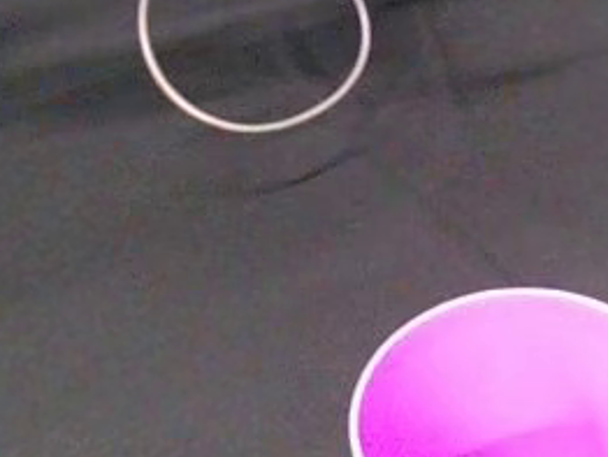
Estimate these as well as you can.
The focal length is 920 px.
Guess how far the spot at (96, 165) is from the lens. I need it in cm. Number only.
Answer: 39.4
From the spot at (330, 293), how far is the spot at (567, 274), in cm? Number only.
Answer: 8.1
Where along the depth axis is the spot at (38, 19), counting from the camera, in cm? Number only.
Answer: 51.0
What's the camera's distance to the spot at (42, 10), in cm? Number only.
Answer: 51.7
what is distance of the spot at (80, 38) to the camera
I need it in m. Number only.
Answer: 0.487
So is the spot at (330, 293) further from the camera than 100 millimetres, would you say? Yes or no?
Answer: Yes
